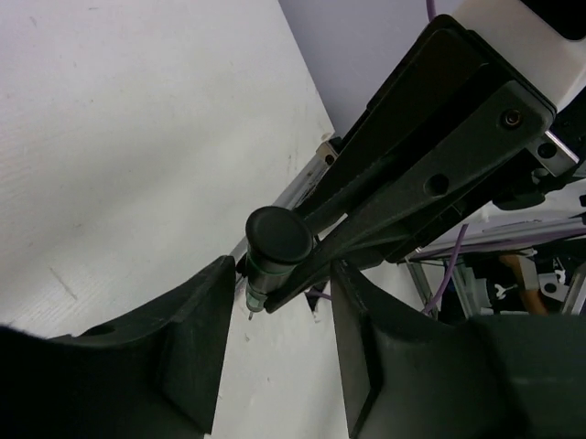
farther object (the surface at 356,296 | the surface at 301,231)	The surface at 301,231.
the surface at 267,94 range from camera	54 cm.
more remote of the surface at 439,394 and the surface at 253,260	The surface at 253,260.
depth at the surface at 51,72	28 cm.
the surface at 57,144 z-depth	28 cm.
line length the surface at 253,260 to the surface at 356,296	4 cm.
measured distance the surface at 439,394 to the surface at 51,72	35 cm.
